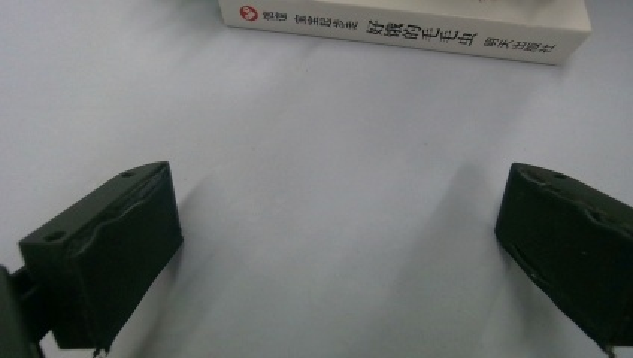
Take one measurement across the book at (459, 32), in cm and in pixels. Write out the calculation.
Physical size ~ 10.3 cm
Edges: (288, 32), (590, 32)
Size in pixels = 590 - 288 = 302 px
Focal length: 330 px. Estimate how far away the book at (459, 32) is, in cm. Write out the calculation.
Distance = focal length * physical size / size in pixels = 330 * 10.3 / 302 = 11.3 cm
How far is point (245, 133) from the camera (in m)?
0.108
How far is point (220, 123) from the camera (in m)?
0.109
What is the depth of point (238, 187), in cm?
10.0
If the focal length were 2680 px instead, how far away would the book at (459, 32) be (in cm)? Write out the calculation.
Distance = focal length * physical size / size in pixels = 2680 * 10.3 / 302 = 91.4 cm
